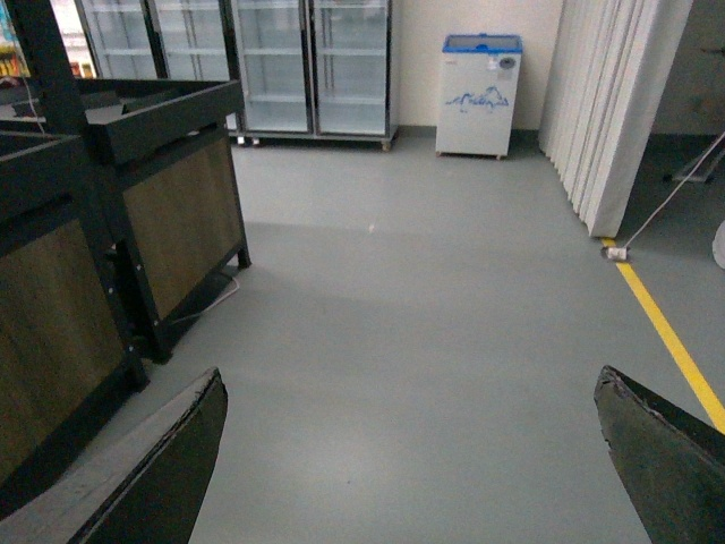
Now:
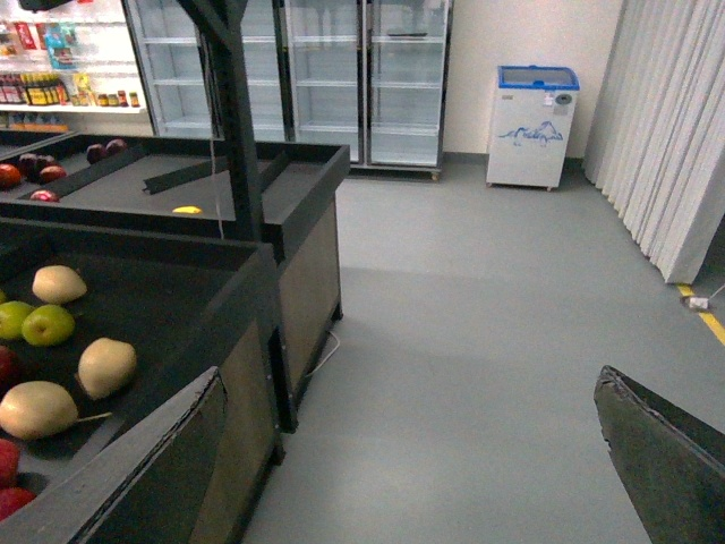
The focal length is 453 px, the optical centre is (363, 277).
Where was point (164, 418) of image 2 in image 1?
on the gripper
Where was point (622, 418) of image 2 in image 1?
on the gripper
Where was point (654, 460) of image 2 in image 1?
on the gripper
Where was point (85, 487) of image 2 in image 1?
on the gripper
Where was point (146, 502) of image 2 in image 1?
on the gripper
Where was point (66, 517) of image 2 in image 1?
on the gripper
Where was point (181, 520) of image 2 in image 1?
on the gripper
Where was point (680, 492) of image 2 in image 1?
on the gripper
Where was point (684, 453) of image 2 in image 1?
on the gripper
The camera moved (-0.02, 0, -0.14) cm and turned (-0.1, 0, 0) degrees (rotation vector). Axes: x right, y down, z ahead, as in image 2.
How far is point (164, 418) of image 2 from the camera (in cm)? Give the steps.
Same point in image 1: it moves with the camera, so can't triangulate
Estimated depth ~ 8.1 cm
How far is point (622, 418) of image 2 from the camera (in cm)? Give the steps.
Same point in image 1: it moves with the camera, so can't triangulate
Estimated depth ~ 9.0 cm
